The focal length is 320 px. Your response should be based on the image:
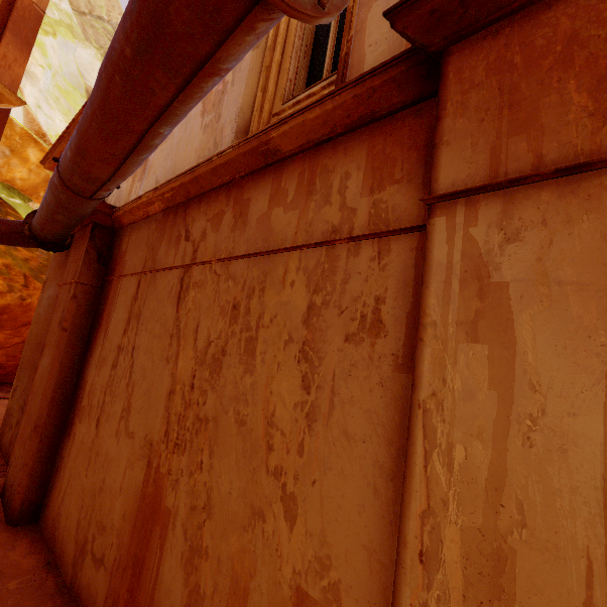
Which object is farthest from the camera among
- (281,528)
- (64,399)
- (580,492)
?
(64,399)

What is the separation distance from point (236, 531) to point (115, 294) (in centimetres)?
328

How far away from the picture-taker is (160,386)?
9.12 feet

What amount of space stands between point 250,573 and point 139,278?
3.04 m

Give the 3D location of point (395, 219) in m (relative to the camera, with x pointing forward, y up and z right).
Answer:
(1.66, 0.43, 0.47)

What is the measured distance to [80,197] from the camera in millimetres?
3356

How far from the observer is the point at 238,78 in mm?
3366

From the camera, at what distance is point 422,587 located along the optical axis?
40.0 inches

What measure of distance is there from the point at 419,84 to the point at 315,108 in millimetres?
662

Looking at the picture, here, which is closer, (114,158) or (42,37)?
(114,158)

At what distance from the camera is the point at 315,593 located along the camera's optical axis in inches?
57.7

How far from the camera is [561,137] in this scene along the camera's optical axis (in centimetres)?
107

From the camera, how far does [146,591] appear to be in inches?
88.4

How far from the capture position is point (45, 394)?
159 inches

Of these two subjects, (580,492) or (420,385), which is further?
(420,385)

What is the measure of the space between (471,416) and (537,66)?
4.10ft

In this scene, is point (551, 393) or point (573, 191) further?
point (573, 191)

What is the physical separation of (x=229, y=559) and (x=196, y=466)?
604mm

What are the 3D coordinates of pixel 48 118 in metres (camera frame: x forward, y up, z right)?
(16.42, 9.52, -13.12)

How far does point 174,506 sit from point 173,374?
96cm

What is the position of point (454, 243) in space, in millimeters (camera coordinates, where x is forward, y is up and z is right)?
(1211, 222, 558)

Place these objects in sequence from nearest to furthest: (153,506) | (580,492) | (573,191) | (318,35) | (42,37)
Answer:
1. (580,492)
2. (573,191)
3. (153,506)
4. (318,35)
5. (42,37)

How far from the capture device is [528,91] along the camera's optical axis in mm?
1170
